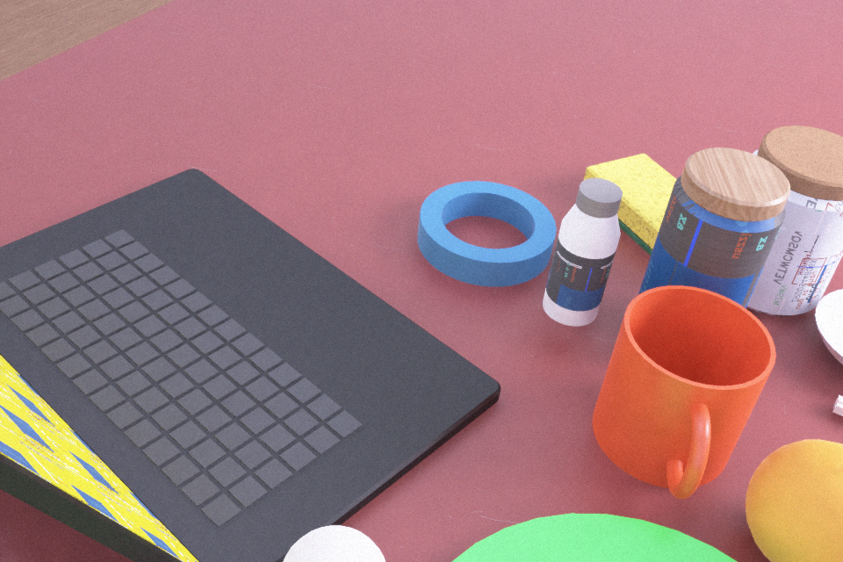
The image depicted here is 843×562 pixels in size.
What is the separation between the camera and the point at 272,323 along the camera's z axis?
2.106ft

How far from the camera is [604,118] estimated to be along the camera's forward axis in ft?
3.073

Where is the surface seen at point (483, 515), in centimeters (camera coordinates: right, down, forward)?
(3.7, 14.0, 55.0)

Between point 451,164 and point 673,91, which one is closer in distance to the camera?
point 451,164

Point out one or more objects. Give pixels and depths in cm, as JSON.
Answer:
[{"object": "bottle", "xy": [584, 254], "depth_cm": 64.6}, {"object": "laptop", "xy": [209, 379], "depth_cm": 59.6}]

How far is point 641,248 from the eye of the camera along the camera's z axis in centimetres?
77.1

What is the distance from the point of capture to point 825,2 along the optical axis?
1.243 meters

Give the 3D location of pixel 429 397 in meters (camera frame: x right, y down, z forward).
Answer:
(0.005, 0.076, 0.603)

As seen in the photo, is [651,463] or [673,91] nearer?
[651,463]

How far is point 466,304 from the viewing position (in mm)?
696

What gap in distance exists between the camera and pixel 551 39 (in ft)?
3.506

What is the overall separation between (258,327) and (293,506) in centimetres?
15.1

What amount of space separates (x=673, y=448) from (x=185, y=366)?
313 mm

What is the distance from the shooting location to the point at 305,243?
733 mm

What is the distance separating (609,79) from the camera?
1.006 metres

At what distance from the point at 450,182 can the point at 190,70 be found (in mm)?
307

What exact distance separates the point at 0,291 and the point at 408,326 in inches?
11.18

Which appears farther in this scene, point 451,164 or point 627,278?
point 451,164
